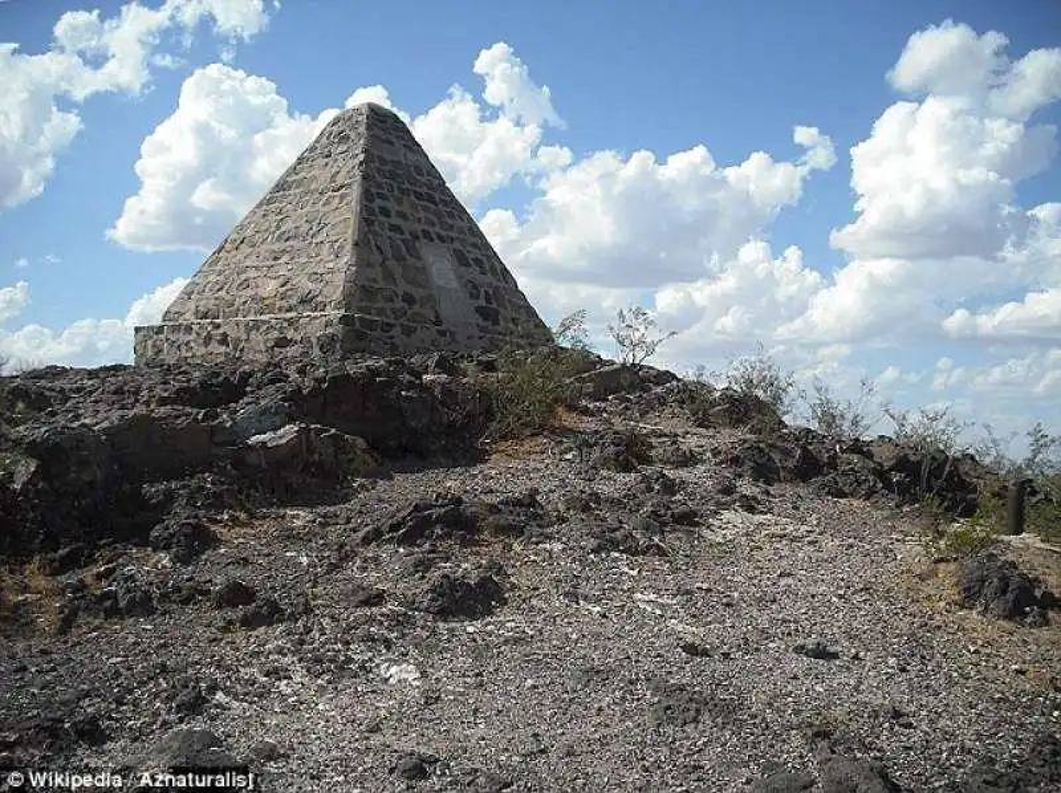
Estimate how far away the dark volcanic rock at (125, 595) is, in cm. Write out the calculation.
Endpoints: (97, 593), (154, 593)
Real size: about 29.1 cm
Apparent size = 154 - 97 = 57 px
Focal length: about 980 px
Depth = focal length * real size / apparent size = 980 * 29.1 / 57 = 500.3 cm
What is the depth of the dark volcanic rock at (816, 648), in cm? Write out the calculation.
Endpoints: (793, 647), (839, 652)
Real size: about 22.0 cm
Apparent size = sqrt((839 - 793)^2 + (652 - 647)^2) = 46 px
Depth = focal length * real size / apparent size = 980 * 22.0 / 46 = 468.7 cm
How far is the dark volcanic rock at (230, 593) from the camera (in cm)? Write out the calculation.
Endpoints: (211, 594), (256, 593)
Real size: about 22.9 cm
Apparent size = sqrt((256 - 211)^2 + (594 - 593)^2) = 45 px
Depth = focal length * real size / apparent size = 980 * 22.9 / 45 = 498.7 cm
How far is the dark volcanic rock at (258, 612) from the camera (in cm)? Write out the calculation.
Endpoints: (237, 624), (281, 604)
Real size: about 23.2 cm
Apparent size = sqrt((281 - 237)^2 + (624 - 604)^2) = 48 px
Depth = focal length * real size / apparent size = 980 * 23.2 / 48 = 473.7 cm
